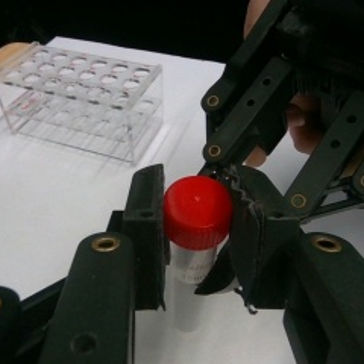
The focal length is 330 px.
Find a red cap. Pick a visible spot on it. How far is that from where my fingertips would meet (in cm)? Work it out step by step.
Where the fingertips would meet: at (195, 201), depth ≈ 11.2 cm
Red cap: at (196, 210), depth ≈ 8.6 cm
Ahead = object depth - fingertip depth = 8.6 - 11.2 = -2.6 cm
Right of the fingertips ≈ -0.2 cm
Down from the fingertips ≈ 0.1 cm
Straight-line distance = sqrt(ahead^2 + right^2 + down^2) = sqrt((-2.6)^2 + (-0.2)^2 + 0.1^2) = 2.6 cm
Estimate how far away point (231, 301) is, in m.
0.24
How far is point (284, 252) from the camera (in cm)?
7.3
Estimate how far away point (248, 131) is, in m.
0.14
